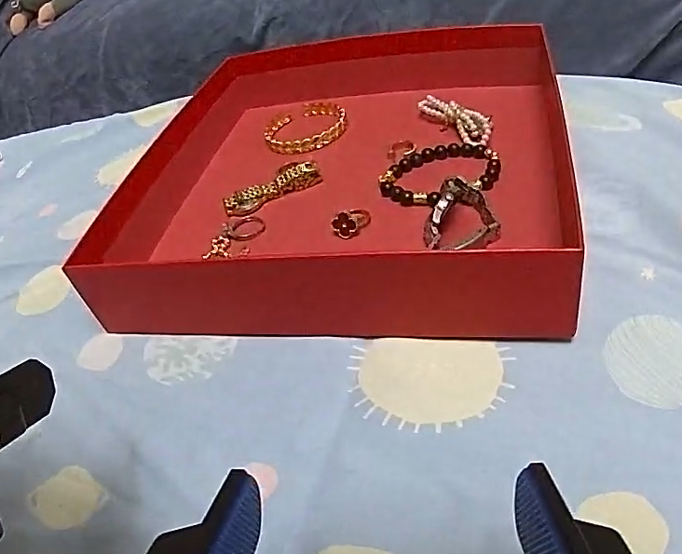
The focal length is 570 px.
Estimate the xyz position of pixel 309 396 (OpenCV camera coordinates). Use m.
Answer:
(-0.013, 0.050, 0.236)

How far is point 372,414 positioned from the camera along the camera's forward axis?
0.730 feet

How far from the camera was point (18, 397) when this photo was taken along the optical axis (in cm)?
14.6

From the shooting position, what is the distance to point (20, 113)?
1072mm

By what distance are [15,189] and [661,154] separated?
0.518 m

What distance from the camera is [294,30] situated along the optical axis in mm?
844

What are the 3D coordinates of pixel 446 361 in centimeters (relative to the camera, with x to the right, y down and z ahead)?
(4.4, 3.5, 23.4)

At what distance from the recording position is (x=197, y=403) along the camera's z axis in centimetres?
24.6

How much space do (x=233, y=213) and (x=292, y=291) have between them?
121 millimetres

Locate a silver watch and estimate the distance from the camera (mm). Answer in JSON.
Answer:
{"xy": [458, 215], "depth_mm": 296}

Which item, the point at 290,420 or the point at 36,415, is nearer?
the point at 36,415

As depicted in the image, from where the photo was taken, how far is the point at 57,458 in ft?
0.781

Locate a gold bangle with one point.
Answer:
[306,126]

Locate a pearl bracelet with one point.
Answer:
(458, 114)

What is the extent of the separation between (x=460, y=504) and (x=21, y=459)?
0.209 m

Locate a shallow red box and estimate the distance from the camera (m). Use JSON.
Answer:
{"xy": [338, 304], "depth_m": 0.238}

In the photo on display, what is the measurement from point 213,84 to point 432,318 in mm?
270

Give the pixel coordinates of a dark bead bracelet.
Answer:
(437, 170)

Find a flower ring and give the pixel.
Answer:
(347,224)

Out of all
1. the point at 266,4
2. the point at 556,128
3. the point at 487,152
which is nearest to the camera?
the point at 556,128

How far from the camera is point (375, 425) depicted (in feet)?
0.718

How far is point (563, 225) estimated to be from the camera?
0.261 m

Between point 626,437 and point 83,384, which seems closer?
point 626,437
